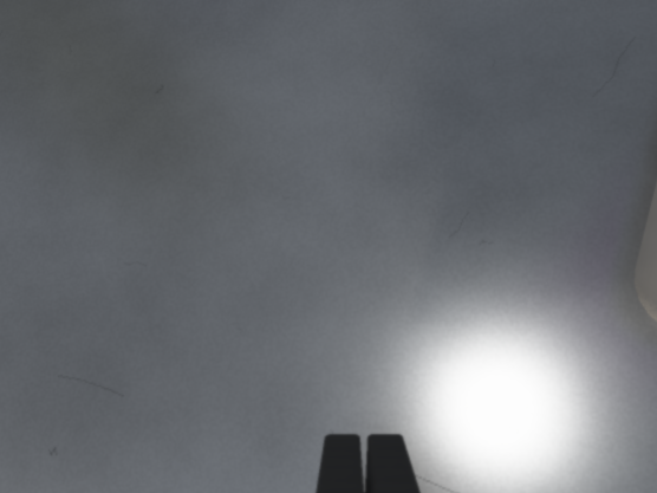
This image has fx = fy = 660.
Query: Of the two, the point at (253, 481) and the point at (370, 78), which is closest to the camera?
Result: It's the point at (253, 481).
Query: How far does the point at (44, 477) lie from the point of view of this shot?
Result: The camera is 0.154 metres from the point at (44, 477).
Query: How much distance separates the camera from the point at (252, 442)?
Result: The point at (252, 442) sits about 0.150 metres away.
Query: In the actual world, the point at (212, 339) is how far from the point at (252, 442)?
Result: That's roughly 0.026 metres.
